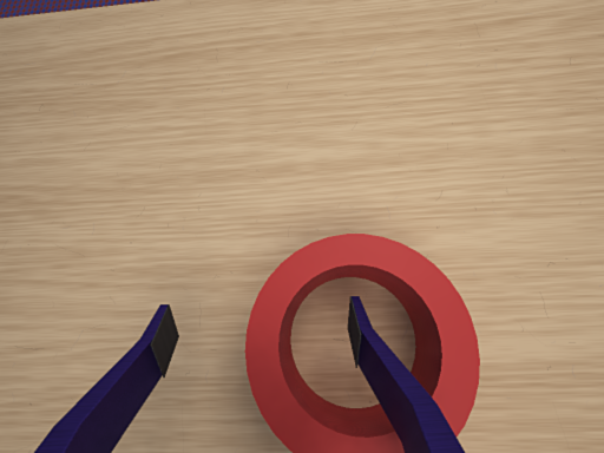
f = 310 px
Operator: Find the distance between point (198,315) and the camera.
Robot: 206 mm
Operator: Let me know the depth of point (174,151).
Robot: 245 mm
Operator: Does the camera see point (24,51) at a greater distance than point (113,142)?
Robot: Yes
Operator: Say the depth of point (345,66).
Robot: 253 mm
Operator: How long would a straight line from point (603,283) to point (113,142) be?
Robot: 354 mm
Operator: Does the camera see point (603,283) at a greater distance than point (148,38)?
Robot: No
